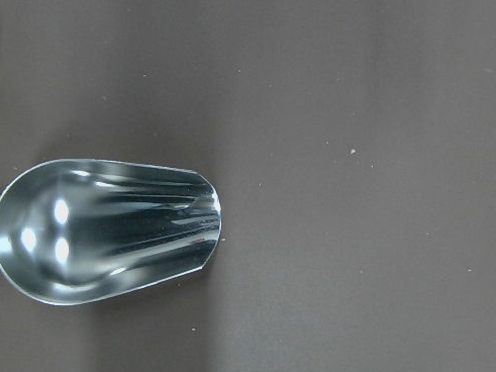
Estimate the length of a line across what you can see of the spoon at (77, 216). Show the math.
True span ≈ 9.6 cm
Endpoints: (77, 160), (77, 303)
Span in pixels = 303 − 160 = 143 px
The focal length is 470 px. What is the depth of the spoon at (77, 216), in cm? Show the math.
Depth = focal length × true span / span in pixels = 470 × 9.6 / 143 = 31.6 cm
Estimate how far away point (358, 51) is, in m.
0.330
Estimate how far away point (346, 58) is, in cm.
33.1
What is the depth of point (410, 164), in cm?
33.3
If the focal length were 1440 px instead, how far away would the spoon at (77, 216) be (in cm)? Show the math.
Depth = focal length × true span / span in pixels = 1440 × 9.6 / 143 = 96.7 cm
